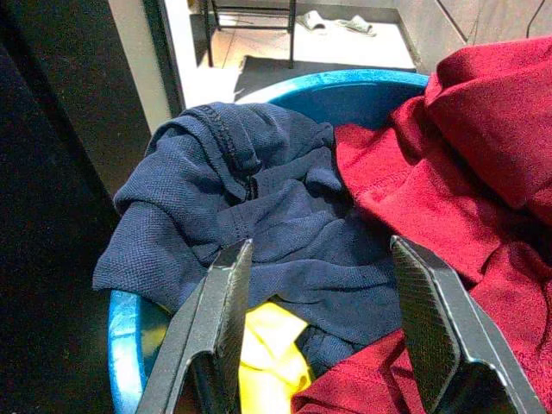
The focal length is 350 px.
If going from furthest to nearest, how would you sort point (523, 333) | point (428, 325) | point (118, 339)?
point (523, 333), point (118, 339), point (428, 325)

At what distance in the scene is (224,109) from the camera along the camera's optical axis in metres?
0.20

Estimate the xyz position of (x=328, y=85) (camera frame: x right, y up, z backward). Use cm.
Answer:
(3.5, 8.4, -24.7)

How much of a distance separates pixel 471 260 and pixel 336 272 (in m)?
0.07

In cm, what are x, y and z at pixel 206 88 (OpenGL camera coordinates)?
(-28.1, 46.1, -138.4)

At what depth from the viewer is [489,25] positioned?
1038 mm

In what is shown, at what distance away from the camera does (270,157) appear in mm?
230

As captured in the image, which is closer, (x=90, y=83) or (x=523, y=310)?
(x=523, y=310)

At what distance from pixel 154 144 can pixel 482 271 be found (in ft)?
0.62

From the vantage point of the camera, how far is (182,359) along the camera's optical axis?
66 millimetres

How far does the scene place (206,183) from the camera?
20.1 cm

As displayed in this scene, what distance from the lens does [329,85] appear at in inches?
9.75

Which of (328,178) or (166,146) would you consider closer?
(166,146)

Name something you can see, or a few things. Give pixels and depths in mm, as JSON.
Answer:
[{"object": "navy shirt", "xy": [250, 215], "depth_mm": 217}]

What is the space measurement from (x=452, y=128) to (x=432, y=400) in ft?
0.51

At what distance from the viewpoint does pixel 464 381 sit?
6.7cm

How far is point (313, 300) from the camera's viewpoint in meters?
0.22

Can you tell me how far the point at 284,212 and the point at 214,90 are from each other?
1.25 m
